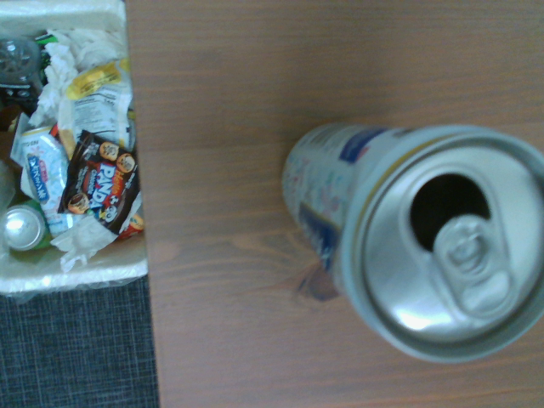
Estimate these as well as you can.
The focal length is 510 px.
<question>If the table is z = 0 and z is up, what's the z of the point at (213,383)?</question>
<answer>Roughly 0 mm.</answer>
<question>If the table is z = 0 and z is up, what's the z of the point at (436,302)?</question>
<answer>Roughly 139 mm.</answer>
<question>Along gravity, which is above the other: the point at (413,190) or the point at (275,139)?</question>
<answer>The point at (413,190).</answer>
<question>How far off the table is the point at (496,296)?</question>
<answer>Roughly 140 mm.</answer>
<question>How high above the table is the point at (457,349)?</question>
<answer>Roughly 138 mm.</answer>
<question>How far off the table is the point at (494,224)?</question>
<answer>Roughly 138 mm.</answer>
